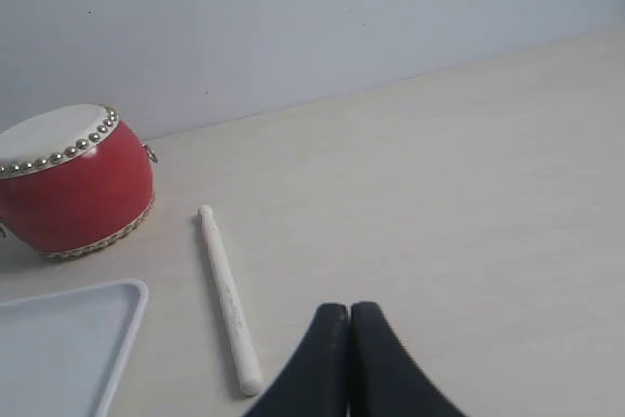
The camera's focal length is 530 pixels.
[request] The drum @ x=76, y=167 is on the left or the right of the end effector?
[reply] I'd say left.
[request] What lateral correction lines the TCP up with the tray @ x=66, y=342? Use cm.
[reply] 20.1 centimeters to the left, roughly.
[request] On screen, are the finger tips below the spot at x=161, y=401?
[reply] No.
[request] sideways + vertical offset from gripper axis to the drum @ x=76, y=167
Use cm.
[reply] Shift 21.5 centimeters to the left and 5.8 centimeters down.
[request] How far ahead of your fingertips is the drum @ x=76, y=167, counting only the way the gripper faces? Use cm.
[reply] About 31.6 centimeters.
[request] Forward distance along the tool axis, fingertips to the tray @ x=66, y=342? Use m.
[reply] The tray @ x=66, y=342: 0.229 meters.
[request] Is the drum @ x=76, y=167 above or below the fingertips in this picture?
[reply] In the picture, the drum @ x=76, y=167 is above the fingertips.
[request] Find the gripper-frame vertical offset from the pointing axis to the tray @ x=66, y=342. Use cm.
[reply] The gripper's vertical error to the tray @ x=66, y=342, expressed in its own frame, is 16.3 centimeters down.
